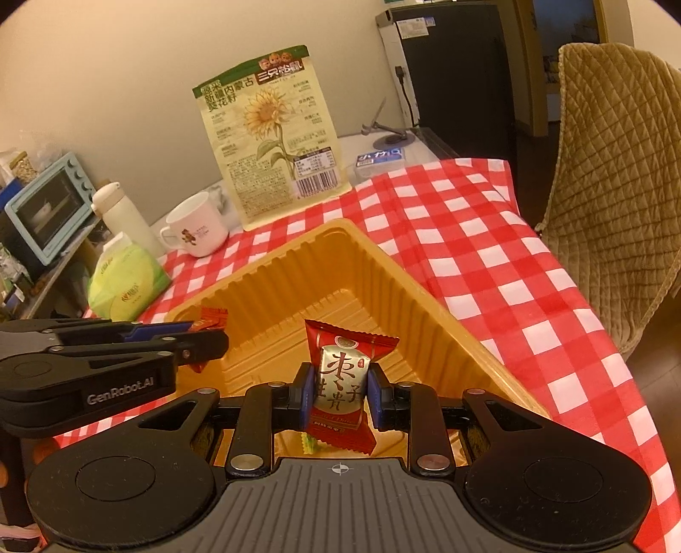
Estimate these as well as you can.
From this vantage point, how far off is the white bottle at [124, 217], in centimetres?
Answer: 47.4 cm
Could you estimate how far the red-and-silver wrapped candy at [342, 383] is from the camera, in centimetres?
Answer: 12.5 cm
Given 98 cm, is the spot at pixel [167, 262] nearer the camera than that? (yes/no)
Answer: yes
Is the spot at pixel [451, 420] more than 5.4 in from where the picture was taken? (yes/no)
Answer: no
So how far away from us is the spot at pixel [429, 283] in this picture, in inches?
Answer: 12.1 in
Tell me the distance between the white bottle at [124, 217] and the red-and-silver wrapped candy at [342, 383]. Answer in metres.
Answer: 0.556 m
